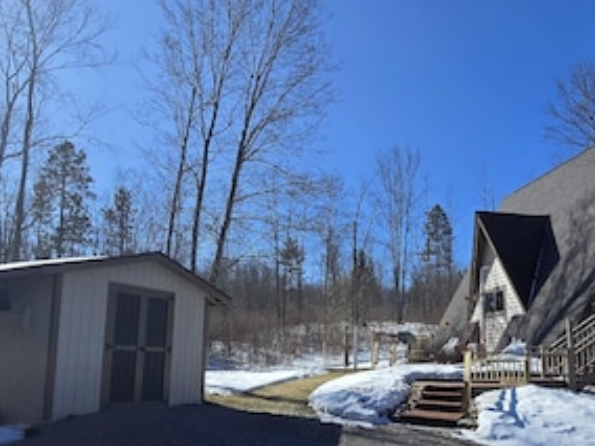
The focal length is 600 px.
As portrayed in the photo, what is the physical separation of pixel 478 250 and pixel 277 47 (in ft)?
35.6

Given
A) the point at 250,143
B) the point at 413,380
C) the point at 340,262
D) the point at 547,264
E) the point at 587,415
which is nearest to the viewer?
the point at 587,415

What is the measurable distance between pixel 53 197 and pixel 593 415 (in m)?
31.2

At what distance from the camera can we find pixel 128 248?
35458 mm

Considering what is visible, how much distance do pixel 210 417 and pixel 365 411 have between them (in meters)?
3.89

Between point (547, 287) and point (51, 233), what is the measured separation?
27.8 m

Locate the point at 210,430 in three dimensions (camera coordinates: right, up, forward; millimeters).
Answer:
(-1348, -3276, 9255)

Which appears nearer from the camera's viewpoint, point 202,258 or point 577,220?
point 577,220

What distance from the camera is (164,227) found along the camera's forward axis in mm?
27298

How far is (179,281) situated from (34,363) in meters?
3.36

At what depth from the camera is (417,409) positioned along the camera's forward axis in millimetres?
12918

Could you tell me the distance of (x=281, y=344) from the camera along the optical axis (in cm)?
2771

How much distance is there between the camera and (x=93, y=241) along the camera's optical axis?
3605 cm

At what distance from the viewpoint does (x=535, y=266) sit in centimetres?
1851

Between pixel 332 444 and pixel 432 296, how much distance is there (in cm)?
3287

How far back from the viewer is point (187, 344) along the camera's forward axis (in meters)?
12.9

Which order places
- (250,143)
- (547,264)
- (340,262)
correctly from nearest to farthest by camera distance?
(547,264) → (250,143) → (340,262)

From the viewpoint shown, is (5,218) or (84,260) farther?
(5,218)

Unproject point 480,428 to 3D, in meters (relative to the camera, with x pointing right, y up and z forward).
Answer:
(3.49, -3.91, 10.83)

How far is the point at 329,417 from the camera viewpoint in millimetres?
12612

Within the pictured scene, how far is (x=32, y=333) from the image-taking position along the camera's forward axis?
10.8m

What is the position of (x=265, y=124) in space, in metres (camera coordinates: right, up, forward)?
(-1.15, 3.62, 23.79)

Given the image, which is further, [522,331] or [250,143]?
[250,143]
